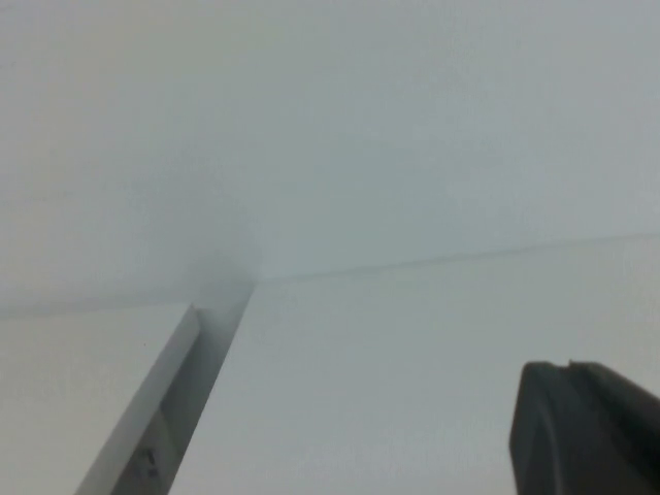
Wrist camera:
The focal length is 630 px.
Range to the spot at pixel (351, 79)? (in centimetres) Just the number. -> 57.1
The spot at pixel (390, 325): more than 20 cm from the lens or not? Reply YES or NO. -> YES
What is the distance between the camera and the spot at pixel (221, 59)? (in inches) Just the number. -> 22.7
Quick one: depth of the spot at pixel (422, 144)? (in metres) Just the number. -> 0.589
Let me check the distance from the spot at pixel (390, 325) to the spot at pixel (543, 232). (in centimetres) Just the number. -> 19.5
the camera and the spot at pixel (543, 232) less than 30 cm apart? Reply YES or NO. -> NO
